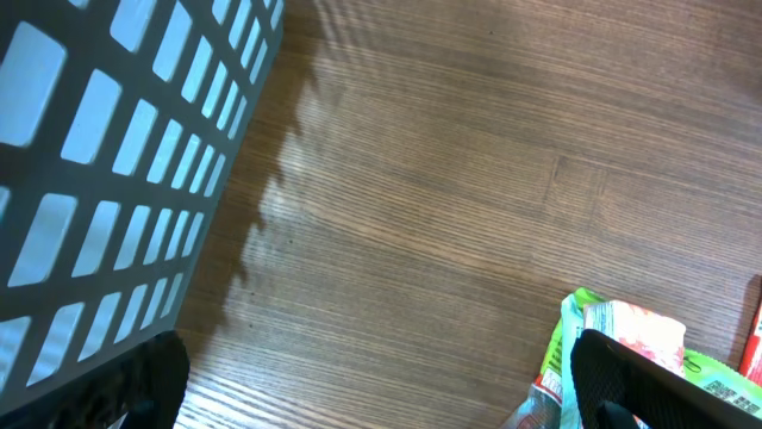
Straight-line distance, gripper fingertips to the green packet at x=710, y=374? Estimated at 27.6 cm.
